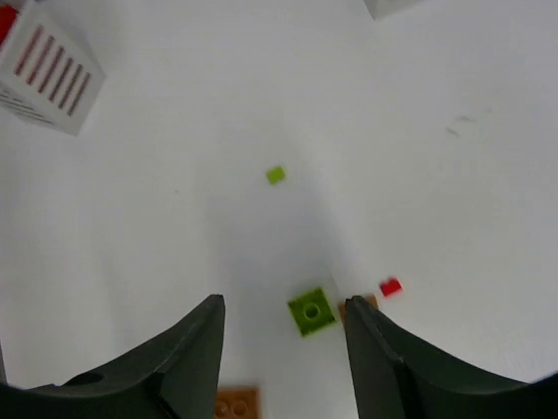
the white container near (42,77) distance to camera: 0.354 m
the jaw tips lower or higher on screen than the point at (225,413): Higher
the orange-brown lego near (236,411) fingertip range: 0.207 m
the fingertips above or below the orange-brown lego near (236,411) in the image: Above
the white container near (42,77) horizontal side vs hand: Left
